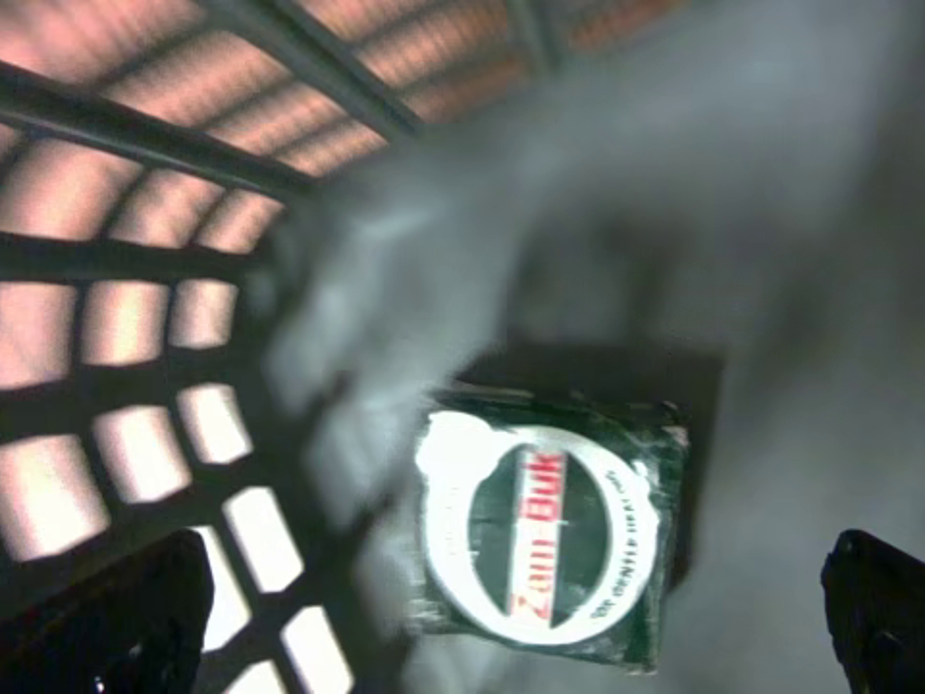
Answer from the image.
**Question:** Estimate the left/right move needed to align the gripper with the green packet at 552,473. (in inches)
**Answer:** 0.4 inches right.

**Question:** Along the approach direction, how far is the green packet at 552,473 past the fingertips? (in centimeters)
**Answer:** 5.0 centimeters.

